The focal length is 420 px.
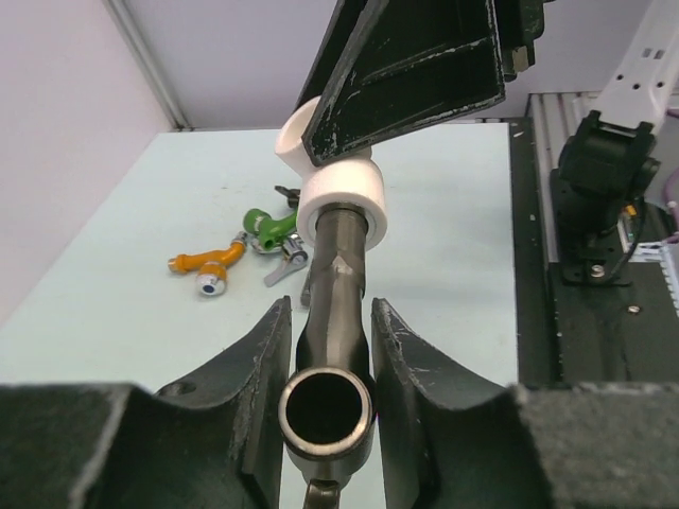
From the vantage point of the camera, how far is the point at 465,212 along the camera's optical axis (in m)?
0.580

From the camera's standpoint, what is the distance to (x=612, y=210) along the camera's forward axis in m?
0.466

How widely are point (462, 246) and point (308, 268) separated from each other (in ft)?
0.674

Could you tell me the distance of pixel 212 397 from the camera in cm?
6.6

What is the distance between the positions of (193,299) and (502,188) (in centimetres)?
46.3

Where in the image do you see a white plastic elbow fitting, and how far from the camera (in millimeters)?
(337, 196), 163 millimeters

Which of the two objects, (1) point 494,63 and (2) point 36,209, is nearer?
(1) point 494,63

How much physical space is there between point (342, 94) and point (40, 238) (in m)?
0.670

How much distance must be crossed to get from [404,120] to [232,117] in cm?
80.6

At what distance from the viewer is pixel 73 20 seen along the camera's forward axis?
2.198ft

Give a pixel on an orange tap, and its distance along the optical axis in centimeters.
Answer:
(204,260), 57.7 centimeters

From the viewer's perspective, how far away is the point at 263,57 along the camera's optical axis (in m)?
0.774

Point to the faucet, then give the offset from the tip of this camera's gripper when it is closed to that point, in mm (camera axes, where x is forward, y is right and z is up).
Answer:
[331,302], offset (-24, -2, 4)

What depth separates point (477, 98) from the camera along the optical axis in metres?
0.165

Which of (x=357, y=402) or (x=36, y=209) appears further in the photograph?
(x=36, y=209)

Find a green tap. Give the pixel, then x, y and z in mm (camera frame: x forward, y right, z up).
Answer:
(265,225), at (580, -108, 45)

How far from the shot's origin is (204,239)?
0.637 meters

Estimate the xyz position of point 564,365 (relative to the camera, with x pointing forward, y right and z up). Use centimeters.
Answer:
(41.6, 22.4, -10.9)

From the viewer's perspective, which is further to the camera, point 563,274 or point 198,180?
point 198,180

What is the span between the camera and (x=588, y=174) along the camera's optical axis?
428 mm

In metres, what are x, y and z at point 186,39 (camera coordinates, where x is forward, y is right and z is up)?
(0.780, -0.298, 0.414)
